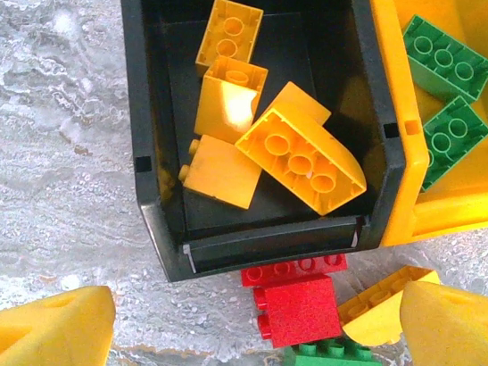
Query: From the camera's perspective, if the gripper moves sideways to knock the yellow brick located at (373, 308) aside, is the gripper side farthest from the yellow brick located at (373, 308) its left or right?
Result: left
Query: Turning the photo upside down by flipping it top to bottom, on which side would the green brick located at (331, 365) appear, right or left?
Result: right
